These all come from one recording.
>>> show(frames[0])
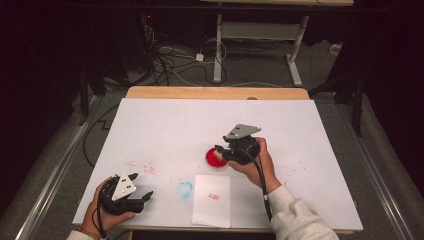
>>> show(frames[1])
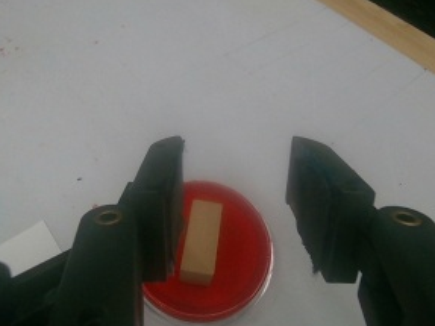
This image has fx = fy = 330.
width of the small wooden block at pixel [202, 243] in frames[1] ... 0.014 meters
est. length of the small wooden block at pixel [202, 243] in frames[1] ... 0.038 meters
